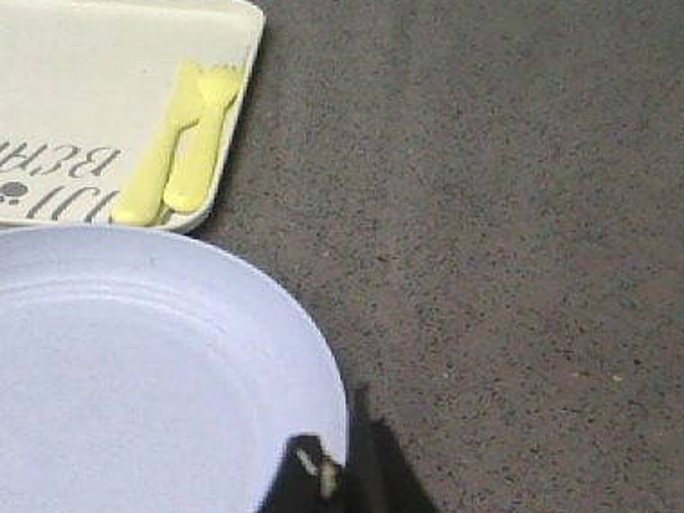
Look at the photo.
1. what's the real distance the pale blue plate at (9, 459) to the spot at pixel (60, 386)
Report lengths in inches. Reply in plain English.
The Euclidean distance from the pale blue plate at (9, 459) to the spot at pixel (60, 386) measures 1.5 inches.
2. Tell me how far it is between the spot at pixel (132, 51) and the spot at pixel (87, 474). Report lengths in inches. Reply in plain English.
The direct distance between the spot at pixel (132, 51) and the spot at pixel (87, 474) works out to 13.1 inches.
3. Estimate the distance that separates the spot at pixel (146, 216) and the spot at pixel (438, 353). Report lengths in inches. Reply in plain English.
The distance of the spot at pixel (146, 216) from the spot at pixel (438, 353) is about 6.4 inches.
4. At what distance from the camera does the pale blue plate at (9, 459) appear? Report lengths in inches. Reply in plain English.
The pale blue plate at (9, 459) lies at roughly 13.4 inches from the camera.
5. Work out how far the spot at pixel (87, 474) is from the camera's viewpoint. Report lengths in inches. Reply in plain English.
Looking through the camera, the spot at pixel (87, 474) is about 13.2 inches away.
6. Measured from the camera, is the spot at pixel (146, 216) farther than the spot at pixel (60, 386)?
Yes.
